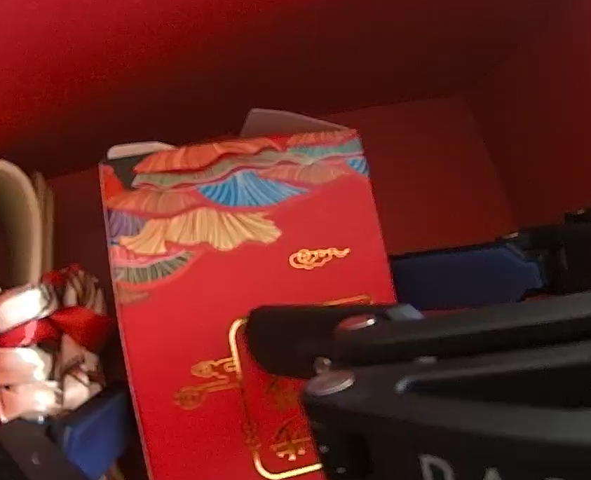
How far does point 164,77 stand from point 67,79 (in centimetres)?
2.8

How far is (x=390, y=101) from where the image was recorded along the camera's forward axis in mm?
212

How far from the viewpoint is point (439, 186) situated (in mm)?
214

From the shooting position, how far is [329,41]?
14.5cm

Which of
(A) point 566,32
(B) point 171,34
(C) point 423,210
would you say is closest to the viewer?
(B) point 171,34

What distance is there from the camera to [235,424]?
5.12 inches

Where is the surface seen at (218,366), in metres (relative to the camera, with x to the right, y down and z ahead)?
(-0.020, 0.033, 0.135)

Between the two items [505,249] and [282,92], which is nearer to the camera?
[505,249]

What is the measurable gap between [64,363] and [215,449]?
48 mm

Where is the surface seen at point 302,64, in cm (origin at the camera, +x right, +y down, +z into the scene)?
(0.2, -5.4, 15.4)

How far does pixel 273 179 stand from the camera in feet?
0.47

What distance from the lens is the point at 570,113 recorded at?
0.17 metres

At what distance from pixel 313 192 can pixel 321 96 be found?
0.174 ft

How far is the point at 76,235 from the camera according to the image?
0.17m

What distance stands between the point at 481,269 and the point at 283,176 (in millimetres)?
60

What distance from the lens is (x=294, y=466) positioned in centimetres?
12.9

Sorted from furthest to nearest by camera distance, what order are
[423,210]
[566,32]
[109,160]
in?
[423,210], [566,32], [109,160]

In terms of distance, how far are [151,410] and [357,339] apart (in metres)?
0.07

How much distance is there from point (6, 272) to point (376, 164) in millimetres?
145

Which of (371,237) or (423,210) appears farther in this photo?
(423,210)

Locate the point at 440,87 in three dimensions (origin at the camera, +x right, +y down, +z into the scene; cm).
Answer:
(6.2, -6.5, 21.0)

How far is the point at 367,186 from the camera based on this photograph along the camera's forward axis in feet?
0.49

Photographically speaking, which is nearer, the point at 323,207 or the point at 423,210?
the point at 323,207
